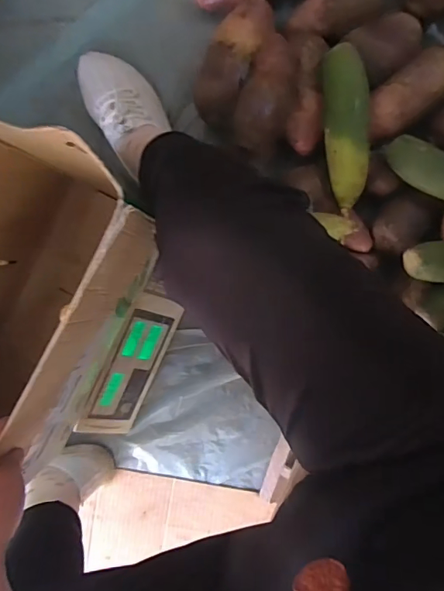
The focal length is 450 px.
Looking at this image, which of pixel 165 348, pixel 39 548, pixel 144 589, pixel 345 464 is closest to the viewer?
pixel 345 464

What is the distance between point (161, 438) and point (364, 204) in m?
0.49

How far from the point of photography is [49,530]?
547mm

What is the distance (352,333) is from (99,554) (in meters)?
0.65

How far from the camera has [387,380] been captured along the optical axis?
14.37 inches

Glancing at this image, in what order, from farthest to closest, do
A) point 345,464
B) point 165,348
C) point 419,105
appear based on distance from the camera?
1. point 165,348
2. point 419,105
3. point 345,464

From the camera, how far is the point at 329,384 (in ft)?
1.20

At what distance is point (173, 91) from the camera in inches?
27.11

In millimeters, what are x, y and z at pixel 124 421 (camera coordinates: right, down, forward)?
(-154, 201, 707)

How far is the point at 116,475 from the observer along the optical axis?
0.74 m

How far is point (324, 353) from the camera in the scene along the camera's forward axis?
0.37 meters

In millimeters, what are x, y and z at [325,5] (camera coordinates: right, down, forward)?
(135, -372, 612)

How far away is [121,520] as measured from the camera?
29.12 inches

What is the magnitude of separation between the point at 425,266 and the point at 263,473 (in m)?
0.42

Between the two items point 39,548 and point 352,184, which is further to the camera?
point 352,184

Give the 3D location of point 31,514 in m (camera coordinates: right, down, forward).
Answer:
(-0.239, 0.276, 0.553)

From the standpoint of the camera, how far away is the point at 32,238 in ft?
1.92

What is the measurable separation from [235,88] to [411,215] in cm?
28.7

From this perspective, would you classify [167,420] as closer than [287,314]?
No

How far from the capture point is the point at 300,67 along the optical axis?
0.60 metres

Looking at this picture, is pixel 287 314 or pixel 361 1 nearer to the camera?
pixel 287 314

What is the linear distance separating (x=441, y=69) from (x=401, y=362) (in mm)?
433

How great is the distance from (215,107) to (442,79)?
0.29m
